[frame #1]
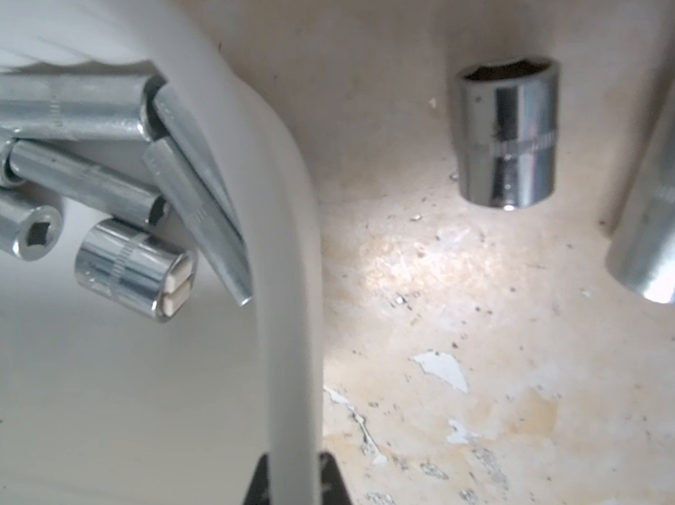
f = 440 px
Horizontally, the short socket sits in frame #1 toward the right.
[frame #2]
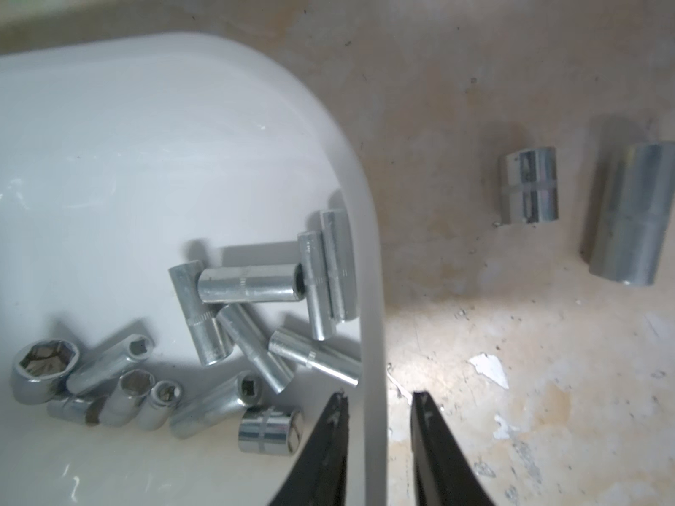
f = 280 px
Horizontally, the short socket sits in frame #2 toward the left.
